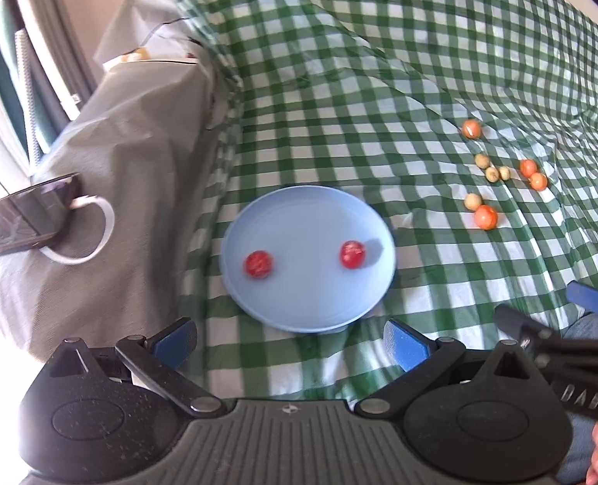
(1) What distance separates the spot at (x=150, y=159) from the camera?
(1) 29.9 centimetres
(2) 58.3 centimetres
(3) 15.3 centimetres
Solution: (1)
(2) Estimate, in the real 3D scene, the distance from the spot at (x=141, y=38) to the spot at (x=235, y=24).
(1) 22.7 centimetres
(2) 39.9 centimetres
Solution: (1)
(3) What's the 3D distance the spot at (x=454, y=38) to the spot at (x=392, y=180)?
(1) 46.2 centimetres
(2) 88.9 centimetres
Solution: (1)
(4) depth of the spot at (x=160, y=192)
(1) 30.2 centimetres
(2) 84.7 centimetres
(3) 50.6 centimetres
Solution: (1)
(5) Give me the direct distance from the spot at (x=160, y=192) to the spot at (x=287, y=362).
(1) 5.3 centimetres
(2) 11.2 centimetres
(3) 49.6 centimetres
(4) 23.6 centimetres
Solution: (4)
